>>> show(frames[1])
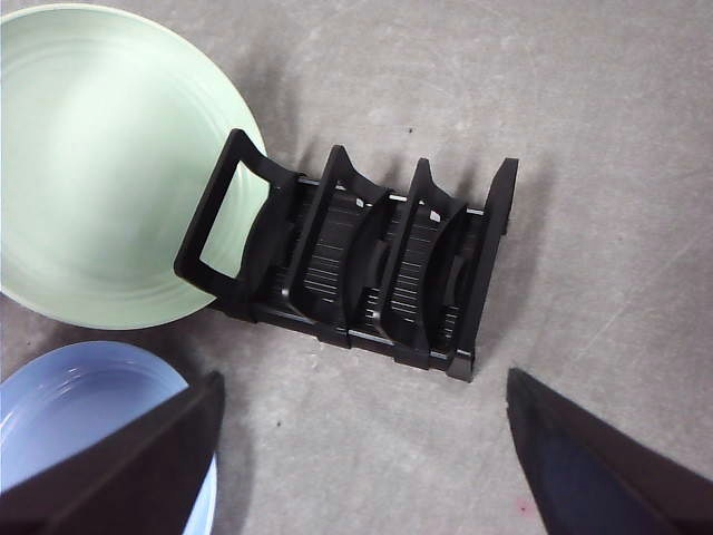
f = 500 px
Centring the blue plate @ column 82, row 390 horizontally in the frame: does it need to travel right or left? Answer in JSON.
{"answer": "right"}
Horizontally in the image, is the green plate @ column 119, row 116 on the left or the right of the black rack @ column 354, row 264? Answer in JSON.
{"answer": "left"}
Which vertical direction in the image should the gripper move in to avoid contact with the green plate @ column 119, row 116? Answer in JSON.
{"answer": "down"}
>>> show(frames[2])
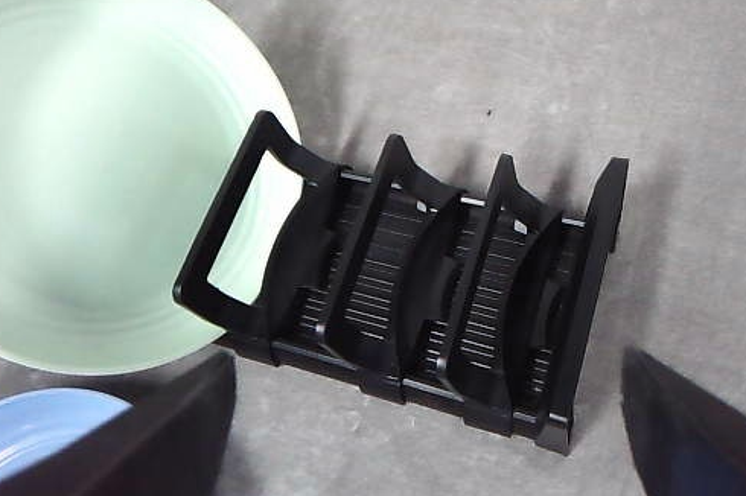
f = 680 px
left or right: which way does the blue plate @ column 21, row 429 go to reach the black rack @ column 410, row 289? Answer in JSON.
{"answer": "right"}
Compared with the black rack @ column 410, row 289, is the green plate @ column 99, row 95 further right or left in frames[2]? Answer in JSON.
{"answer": "left"}
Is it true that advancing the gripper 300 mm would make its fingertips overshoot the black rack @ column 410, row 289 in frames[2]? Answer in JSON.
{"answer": true}
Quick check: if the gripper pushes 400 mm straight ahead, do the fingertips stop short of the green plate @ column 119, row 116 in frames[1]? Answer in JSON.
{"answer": false}
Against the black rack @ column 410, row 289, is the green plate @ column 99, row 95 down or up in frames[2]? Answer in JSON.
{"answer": "up"}
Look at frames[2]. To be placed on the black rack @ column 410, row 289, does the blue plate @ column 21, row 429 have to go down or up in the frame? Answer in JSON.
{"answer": "up"}
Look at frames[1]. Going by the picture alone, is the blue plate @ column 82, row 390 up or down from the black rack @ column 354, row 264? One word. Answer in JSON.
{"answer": "down"}
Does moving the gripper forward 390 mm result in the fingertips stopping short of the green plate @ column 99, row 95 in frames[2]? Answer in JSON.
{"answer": false}
